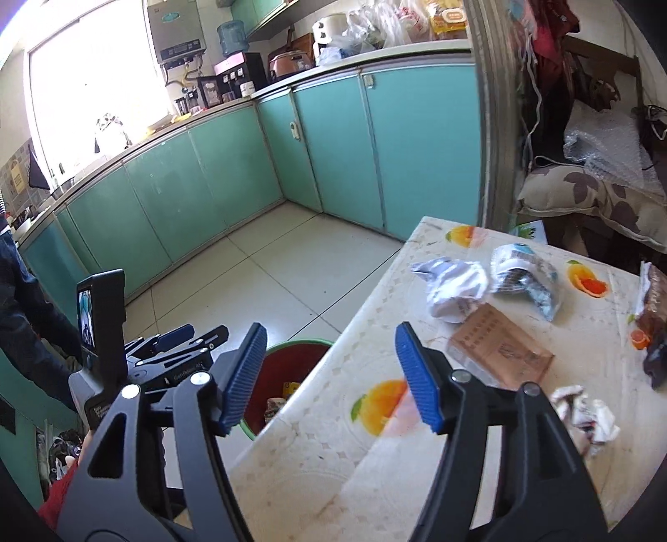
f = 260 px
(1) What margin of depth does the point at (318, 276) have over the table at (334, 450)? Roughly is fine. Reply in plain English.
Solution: The point at (318, 276) is farther from the camera than the table at (334, 450) by 865 mm.
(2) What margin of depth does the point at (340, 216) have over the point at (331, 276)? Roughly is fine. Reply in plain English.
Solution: The point at (340, 216) is farther from the camera than the point at (331, 276) by 266 mm.
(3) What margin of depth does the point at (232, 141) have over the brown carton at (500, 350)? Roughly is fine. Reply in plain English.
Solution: The point at (232, 141) is farther from the camera than the brown carton at (500, 350) by 1109 mm.
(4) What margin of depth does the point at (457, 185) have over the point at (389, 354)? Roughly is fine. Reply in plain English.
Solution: The point at (457, 185) is farther from the camera than the point at (389, 354) by 478 mm.
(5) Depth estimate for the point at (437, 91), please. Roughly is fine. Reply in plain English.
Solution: Measured from the camera, the point at (437, 91) is 549 mm away.
